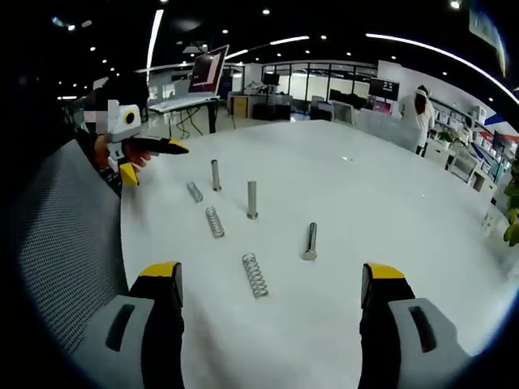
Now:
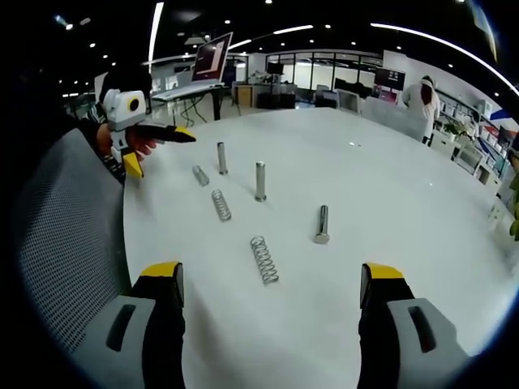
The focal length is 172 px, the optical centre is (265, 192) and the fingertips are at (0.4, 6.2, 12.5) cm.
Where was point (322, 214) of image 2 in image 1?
[310, 232]
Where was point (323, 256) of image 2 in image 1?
[312, 272]
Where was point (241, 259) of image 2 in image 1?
[233, 275]
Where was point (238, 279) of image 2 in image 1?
[230, 293]
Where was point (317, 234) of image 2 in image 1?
[305, 251]
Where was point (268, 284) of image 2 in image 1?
[258, 298]
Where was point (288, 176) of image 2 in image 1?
[280, 192]
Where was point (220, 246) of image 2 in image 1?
[214, 262]
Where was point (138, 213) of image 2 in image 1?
[134, 223]
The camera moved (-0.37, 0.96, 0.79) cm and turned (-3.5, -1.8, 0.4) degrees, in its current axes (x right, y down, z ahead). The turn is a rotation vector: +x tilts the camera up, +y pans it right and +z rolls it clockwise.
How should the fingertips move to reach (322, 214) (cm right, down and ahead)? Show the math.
Match in image 1: (310, 232)
Lens distortion: small
Without the rotation = (310, 232) rotated by (3.5, 1.8, -0.4) degrees = (315, 221)
Shift in x = 315 - 322 = -7 px, too small to triangulate
Estimated depth ~ 21.6 cm
Right of the camera ~ 7.4 cm
Down from the camera ~ 2.9 cm
Offset = (right, down, depth) - fingertips = (7.4, 2.9, 21.6) - (0.4, 6.2, 12.5) = (7.0, -3.3, 9.1) cm
Would closing now pinch that exact spot? no
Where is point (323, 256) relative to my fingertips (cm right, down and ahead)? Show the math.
Match in image 1: (312, 272)
Lens distortion: small
Without the rotation = (312, 272) rotated by (3.5, 1.8, -0.4) degrees = (317, 260)
Shift in x = 317 - 323 = -6 px, too small to triangulate
Estimated depth ~ 17.2 cm
Right of the camera ~ 6.3 cm
Down from the camera ~ 7.0 cm
Offset = (right, down, depth) - fingertips = (6.3, 7.0, 17.2) - (0.4, 6.2, 12.5) = (5.9, 0.8, 4.7) cm
Would closing now pinch that exact spot? no
